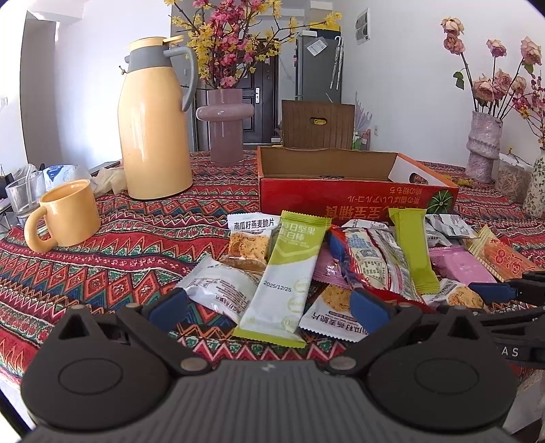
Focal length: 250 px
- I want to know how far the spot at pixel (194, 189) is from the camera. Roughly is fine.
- The camera is 49 cm from the spot at pixel (194, 189).
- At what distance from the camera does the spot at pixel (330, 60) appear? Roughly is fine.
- Roughly 261 cm from the viewpoint.
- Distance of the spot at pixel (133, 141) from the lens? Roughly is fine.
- Looks like 39 cm.
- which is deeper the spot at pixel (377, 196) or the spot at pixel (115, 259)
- The more distant is the spot at pixel (377, 196).
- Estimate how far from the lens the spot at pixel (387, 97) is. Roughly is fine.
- Its depth is about 162 cm.
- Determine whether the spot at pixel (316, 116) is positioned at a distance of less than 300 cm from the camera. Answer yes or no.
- Yes
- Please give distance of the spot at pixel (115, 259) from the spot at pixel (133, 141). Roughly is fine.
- Straight line: 23 cm.
